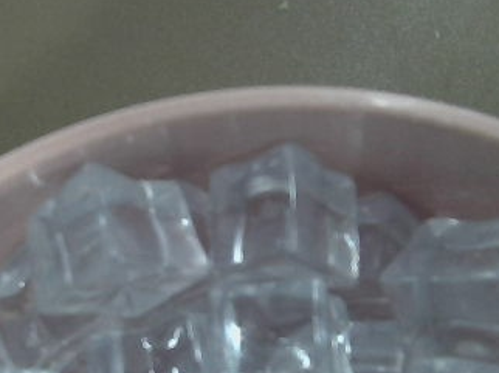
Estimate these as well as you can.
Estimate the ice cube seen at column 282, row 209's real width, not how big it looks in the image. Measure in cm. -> About 2.7 centimeters.
